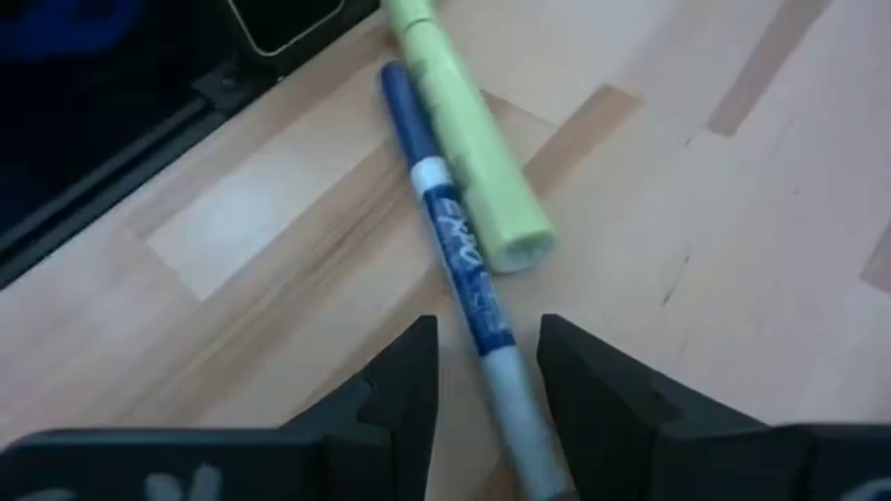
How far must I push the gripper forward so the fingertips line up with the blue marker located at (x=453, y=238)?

0.6 cm.

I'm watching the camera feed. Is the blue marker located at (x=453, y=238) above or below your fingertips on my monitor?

Above.

